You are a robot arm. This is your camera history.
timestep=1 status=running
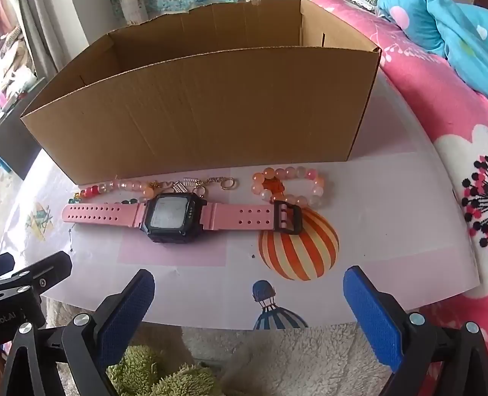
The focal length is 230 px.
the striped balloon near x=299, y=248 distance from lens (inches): 6.4
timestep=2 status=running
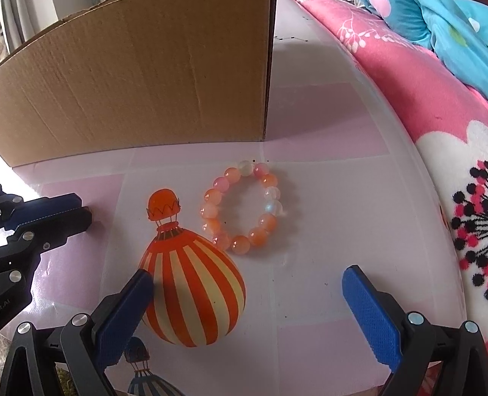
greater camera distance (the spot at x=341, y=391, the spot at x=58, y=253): spot at x=58, y=253
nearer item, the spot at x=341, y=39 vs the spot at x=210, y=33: spot at x=210, y=33
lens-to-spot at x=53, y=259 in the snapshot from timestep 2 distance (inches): 4.5
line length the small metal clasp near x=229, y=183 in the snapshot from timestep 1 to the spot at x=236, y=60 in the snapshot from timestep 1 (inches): 4.1
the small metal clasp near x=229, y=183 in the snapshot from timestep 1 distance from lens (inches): 7.8
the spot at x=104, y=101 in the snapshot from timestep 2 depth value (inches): 4.8
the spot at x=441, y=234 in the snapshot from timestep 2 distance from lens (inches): 4.5
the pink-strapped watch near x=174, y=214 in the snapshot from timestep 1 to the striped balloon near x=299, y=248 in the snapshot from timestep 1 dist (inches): 3.8
